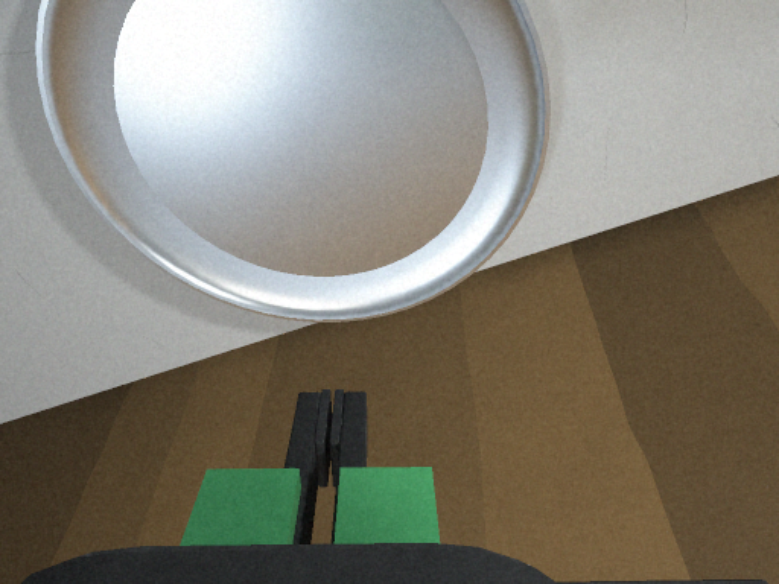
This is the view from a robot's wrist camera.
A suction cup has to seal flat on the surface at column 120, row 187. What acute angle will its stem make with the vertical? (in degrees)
21
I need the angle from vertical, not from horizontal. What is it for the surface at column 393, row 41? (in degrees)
90
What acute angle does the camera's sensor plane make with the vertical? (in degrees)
47
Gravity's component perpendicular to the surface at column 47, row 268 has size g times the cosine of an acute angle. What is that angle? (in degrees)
0
